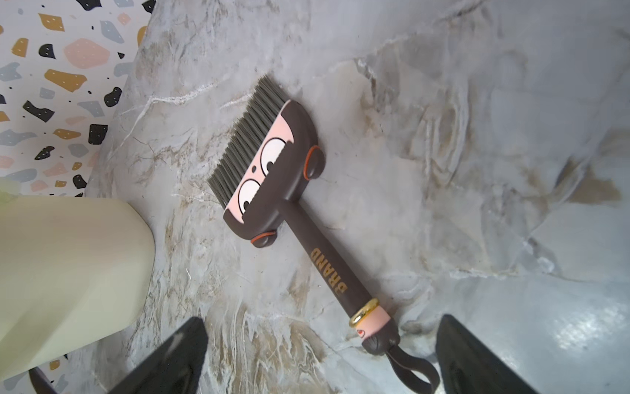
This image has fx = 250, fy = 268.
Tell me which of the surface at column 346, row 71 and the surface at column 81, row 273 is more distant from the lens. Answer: The surface at column 81, row 273.
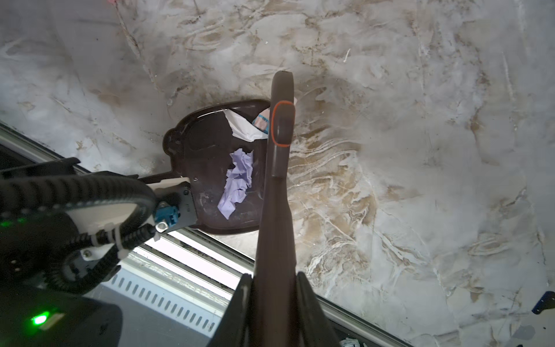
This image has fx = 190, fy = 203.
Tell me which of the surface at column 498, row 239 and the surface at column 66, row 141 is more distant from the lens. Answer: The surface at column 498, row 239.
